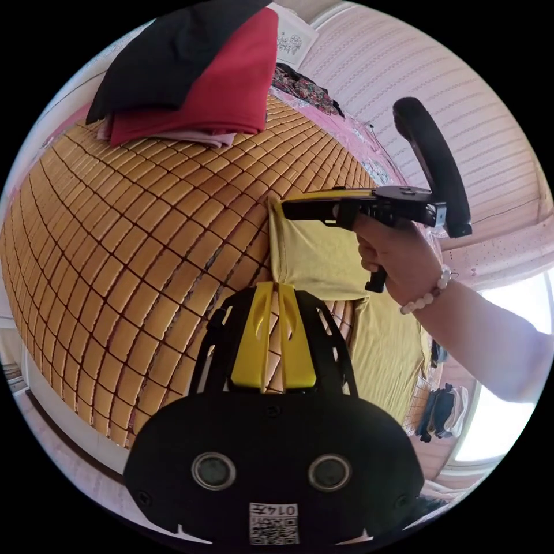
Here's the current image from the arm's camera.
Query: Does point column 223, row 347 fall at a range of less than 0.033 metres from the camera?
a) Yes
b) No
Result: b
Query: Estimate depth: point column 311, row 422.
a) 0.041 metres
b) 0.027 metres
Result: a
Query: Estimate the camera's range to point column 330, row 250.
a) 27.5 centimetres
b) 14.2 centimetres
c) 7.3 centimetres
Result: a
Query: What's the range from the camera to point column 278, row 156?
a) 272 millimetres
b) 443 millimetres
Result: a
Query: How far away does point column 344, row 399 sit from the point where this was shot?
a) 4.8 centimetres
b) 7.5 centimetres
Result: a
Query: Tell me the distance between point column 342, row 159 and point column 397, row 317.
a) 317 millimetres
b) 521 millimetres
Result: b
